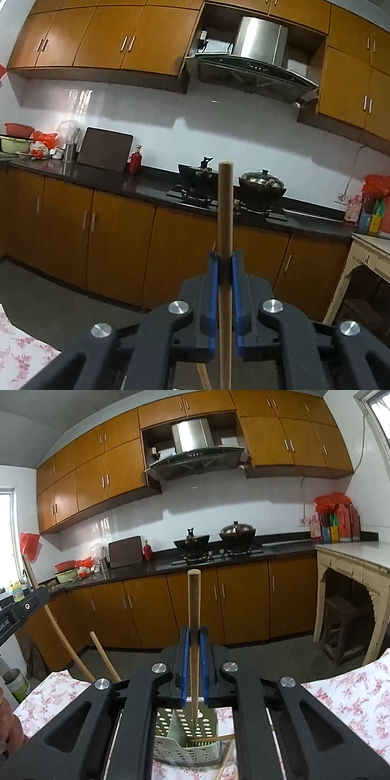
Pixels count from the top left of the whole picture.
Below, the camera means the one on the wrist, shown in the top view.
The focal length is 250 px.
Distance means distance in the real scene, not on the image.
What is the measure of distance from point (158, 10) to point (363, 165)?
6.631ft

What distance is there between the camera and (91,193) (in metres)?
1.349

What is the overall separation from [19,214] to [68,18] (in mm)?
1515

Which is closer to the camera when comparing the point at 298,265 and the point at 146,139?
the point at 298,265

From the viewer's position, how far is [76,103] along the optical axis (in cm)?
187.9

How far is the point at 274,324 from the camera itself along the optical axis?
0.071 metres

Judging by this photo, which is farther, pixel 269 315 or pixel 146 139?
pixel 146 139

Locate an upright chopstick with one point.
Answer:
(224, 257)

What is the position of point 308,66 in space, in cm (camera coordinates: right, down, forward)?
(88.0, -104.1, 165.8)

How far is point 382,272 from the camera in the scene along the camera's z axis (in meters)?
0.885

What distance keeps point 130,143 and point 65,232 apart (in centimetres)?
82.6

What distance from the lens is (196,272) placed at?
4.504ft

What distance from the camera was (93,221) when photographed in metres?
1.370

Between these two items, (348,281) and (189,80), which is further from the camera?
(189,80)

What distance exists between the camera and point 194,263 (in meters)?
1.365

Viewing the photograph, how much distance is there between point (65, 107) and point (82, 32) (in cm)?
68.7

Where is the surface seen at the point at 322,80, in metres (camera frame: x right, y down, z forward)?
(0.824, -0.771, 1.373)

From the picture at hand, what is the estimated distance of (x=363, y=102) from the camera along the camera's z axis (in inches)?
53.55
